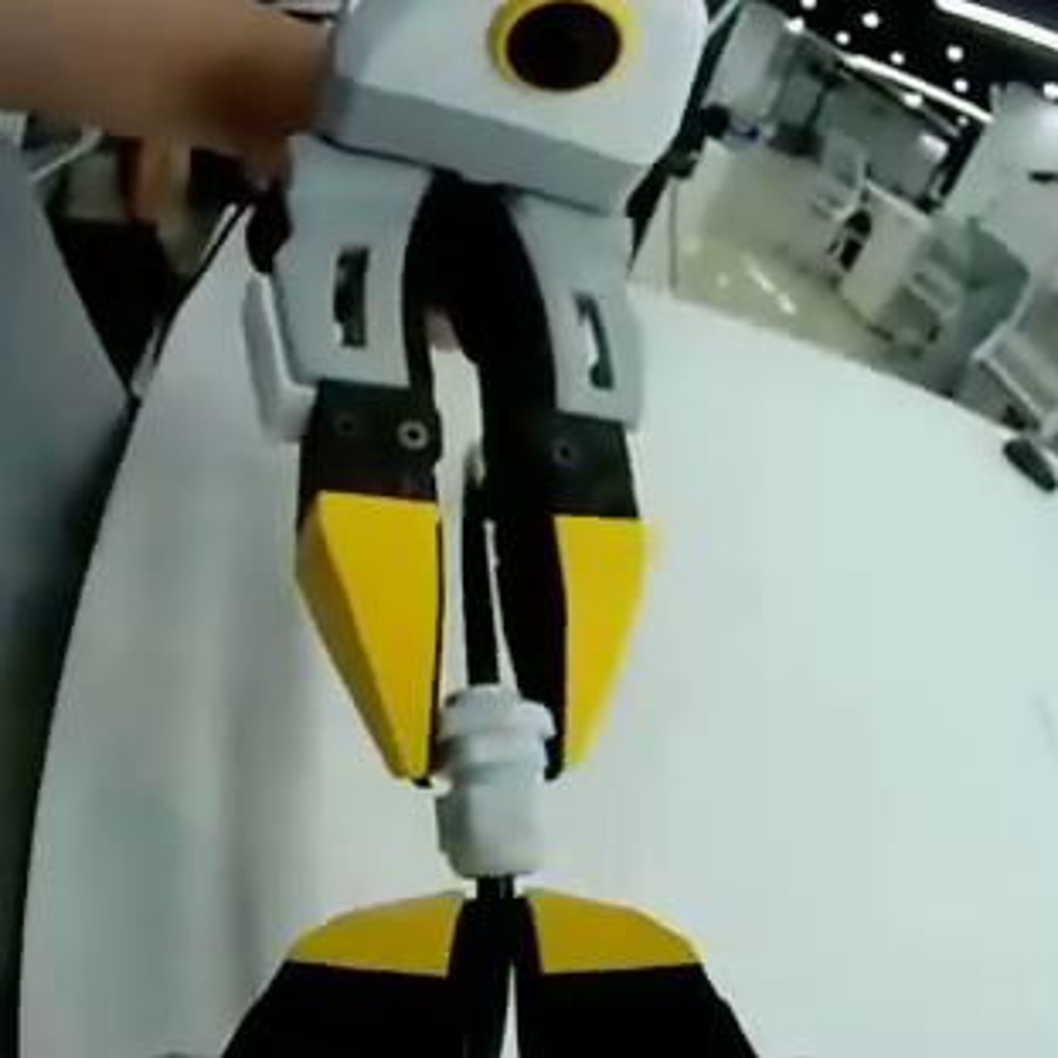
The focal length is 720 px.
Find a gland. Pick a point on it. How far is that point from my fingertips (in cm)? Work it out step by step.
Where the fingertips would meet: pixel (483, 871), depth ≈ 12.5 cm
Gland: pixel (494, 739), depth ≈ 11.4 cm
Forward = object depth - fingertip depth = 11.4 - 12.5 = -1.1 cm
Right of the fingertips ≈ 0.1 cm
Down from the fingertips ≈ -3.0 cm
Straight-line distance = √(forward² + right² + down²) = √((-1.1)² + 0.1² + (-3.0)²) = 3.2 cm
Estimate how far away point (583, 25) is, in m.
0.11
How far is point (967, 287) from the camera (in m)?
2.58
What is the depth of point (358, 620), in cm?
11.3
